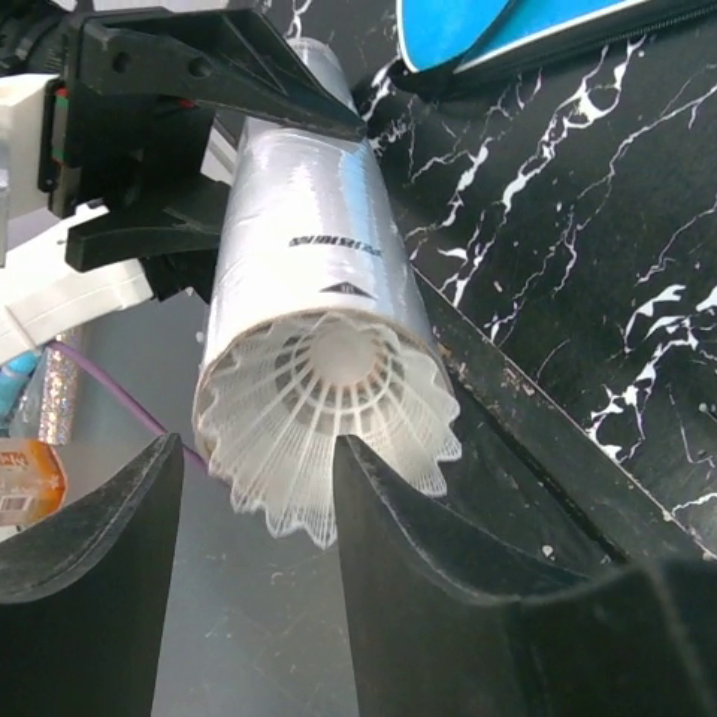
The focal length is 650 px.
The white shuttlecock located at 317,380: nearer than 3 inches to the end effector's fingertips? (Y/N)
Y.
